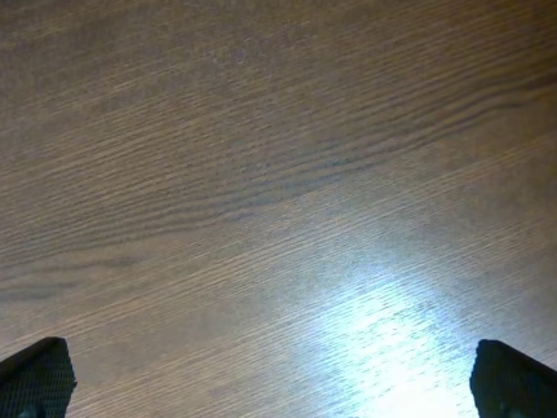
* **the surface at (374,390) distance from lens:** 293 mm
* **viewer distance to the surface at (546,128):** 281 mm
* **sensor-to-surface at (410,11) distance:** 253 mm
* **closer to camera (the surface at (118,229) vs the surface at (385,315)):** the surface at (118,229)
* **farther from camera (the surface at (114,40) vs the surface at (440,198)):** the surface at (440,198)
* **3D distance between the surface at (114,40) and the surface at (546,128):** 277 mm
